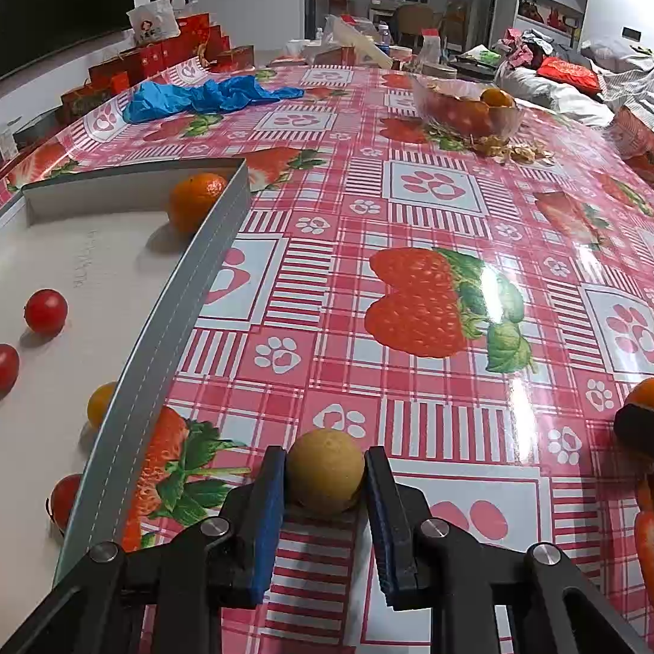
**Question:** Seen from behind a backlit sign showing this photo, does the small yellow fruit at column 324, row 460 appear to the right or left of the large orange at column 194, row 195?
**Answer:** Left

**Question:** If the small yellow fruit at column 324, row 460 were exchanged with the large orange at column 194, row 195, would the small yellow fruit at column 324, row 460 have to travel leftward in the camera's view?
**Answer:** Yes

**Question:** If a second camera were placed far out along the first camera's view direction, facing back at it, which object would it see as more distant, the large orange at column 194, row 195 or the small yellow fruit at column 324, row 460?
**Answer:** The small yellow fruit

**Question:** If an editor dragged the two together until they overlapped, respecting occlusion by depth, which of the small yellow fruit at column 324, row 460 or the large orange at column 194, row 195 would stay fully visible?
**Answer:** The small yellow fruit

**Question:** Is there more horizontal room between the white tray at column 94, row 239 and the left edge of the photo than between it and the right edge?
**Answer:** No

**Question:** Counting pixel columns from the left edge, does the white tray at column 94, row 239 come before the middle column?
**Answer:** Yes

